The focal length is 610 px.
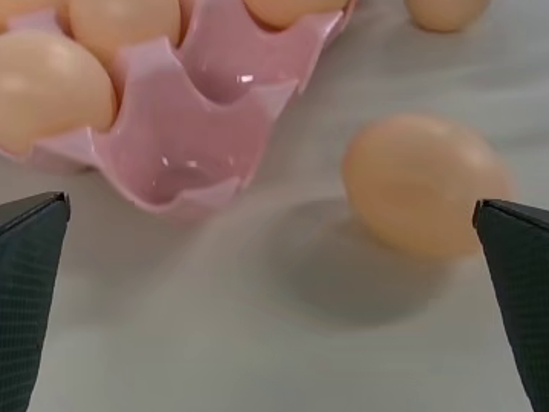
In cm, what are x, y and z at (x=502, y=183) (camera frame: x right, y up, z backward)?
(6.1, 0.6, -16.6)

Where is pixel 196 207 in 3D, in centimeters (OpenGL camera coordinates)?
(-2.4, 0.0, -18.1)

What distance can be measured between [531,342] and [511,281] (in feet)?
0.034

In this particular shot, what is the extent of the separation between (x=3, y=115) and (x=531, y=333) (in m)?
0.137

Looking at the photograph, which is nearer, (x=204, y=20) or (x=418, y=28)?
(x=204, y=20)

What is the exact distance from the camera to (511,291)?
0.314 feet

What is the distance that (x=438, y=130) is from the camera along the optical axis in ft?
0.552

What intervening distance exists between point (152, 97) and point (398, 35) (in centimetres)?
13.9

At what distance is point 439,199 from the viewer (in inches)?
6.46

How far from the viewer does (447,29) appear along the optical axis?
0.878ft

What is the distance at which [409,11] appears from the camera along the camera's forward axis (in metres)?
0.272

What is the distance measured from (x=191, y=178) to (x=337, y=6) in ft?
0.275

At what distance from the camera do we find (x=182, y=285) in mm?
173

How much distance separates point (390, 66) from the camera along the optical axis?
25.3 cm

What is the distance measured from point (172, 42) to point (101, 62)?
0.076ft

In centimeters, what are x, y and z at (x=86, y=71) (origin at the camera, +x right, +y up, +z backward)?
(-5.3, 3.8, -16.6)

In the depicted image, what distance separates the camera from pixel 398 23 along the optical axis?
0.275 meters

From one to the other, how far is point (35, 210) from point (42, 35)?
94mm

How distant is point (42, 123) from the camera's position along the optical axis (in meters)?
0.161
